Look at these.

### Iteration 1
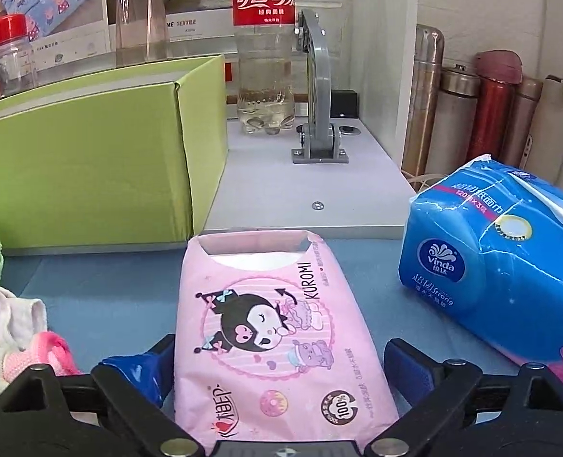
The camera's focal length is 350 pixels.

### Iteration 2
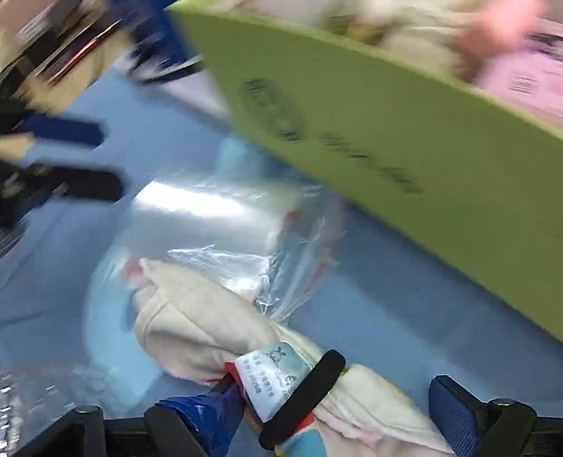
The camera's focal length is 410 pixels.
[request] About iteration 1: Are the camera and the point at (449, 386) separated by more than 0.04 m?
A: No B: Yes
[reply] B
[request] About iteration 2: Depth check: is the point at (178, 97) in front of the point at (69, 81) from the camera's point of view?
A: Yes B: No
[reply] A

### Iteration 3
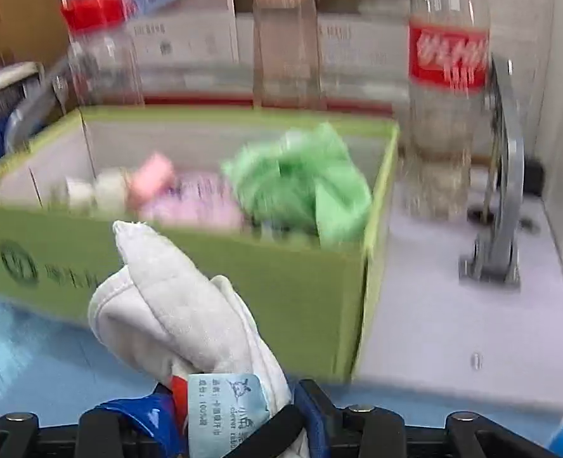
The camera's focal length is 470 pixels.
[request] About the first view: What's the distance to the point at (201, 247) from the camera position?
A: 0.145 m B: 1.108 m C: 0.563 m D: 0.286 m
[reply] A
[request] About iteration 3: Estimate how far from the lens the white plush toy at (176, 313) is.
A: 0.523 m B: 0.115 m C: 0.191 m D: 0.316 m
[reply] B
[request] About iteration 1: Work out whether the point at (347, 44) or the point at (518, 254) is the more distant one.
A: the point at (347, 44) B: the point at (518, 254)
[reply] A
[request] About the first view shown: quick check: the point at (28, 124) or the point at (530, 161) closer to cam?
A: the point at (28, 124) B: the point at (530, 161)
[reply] A
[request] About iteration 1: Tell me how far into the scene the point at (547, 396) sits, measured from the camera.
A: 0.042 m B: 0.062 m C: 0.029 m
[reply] B
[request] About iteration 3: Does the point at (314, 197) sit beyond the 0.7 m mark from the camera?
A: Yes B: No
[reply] B
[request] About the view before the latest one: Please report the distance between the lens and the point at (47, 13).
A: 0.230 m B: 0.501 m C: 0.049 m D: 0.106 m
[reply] B
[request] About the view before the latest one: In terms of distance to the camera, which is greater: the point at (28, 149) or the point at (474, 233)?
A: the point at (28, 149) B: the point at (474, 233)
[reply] A
